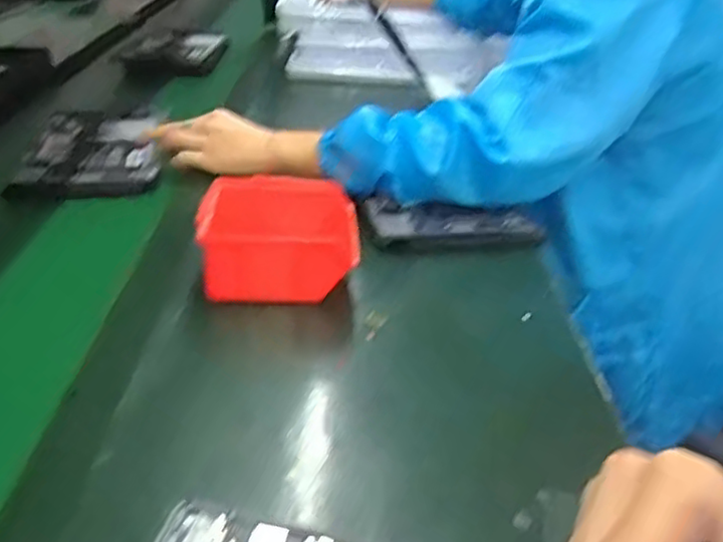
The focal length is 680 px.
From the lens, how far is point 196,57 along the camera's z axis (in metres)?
1.306

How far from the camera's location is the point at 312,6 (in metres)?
1.262

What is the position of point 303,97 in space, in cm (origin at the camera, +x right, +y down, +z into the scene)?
(-10.6, -31.7, 123.5)

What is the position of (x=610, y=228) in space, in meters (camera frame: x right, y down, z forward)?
(0.309, -0.053, 0.850)

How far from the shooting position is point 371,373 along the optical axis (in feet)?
1.734

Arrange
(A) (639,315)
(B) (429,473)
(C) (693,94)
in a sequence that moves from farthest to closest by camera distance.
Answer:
(A) (639,315), (C) (693,94), (B) (429,473)

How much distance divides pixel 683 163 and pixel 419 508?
2.061ft

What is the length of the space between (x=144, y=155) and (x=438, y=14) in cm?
63.7

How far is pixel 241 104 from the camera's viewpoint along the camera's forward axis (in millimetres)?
1280

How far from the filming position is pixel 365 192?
28.98 inches

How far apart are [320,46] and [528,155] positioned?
680 millimetres

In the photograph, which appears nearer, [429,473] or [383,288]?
[429,473]

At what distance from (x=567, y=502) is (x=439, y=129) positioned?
426 mm

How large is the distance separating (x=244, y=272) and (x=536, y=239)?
30.8cm

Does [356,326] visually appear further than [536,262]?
No

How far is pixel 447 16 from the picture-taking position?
121.8 centimetres

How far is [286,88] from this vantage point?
125.7 centimetres

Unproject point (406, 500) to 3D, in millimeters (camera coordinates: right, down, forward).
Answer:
(27, 139, 411)

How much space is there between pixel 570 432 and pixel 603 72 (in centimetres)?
40.2

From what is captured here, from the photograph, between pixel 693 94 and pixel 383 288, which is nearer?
pixel 383 288

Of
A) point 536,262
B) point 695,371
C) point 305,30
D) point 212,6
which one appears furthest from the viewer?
point 212,6

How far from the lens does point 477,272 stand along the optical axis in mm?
634

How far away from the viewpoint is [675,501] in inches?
8.92
